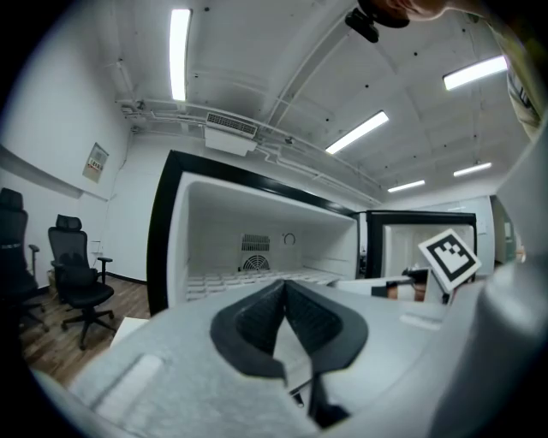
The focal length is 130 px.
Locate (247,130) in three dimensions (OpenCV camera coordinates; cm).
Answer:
(-52.1, -158.2, 203.3)

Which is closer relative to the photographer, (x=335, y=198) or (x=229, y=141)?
(x=229, y=141)

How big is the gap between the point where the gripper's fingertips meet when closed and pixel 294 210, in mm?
149

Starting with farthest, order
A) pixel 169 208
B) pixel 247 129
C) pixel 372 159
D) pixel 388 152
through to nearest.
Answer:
pixel 372 159, pixel 388 152, pixel 247 129, pixel 169 208

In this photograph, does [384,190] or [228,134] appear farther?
[384,190]

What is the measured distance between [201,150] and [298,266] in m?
3.083

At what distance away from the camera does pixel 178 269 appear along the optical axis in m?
0.126

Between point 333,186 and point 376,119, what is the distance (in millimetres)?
2416

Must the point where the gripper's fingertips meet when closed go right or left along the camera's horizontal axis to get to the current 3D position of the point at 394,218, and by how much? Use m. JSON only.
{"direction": "right", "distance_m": 0.289}

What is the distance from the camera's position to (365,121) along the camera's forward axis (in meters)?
1.459

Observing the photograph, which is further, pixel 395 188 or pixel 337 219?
pixel 395 188

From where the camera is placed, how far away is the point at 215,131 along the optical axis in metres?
1.924

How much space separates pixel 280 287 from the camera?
0.099m

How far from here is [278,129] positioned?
2039 mm

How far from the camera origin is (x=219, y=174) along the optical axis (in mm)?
143

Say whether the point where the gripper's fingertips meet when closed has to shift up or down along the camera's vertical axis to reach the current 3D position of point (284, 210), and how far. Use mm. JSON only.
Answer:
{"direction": "up", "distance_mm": 68}

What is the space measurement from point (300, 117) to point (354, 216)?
2.944 meters

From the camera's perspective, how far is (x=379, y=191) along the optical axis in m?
4.665

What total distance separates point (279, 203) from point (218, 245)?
8.20 inches

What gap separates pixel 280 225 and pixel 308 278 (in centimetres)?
18.8

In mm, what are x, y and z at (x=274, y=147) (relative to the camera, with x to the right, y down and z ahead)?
(-54, -1542, 2604)

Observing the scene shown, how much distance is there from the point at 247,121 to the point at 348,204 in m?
4.015

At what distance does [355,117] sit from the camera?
2.039 m

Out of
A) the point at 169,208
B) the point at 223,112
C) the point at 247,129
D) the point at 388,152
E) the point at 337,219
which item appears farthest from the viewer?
the point at 388,152

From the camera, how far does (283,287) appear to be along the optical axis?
0.101 metres

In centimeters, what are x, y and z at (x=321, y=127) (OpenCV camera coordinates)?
(101.5, -208.3, 250.0)

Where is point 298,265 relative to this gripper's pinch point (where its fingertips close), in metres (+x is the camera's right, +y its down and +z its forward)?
(0.069, 0.116, 0.331)
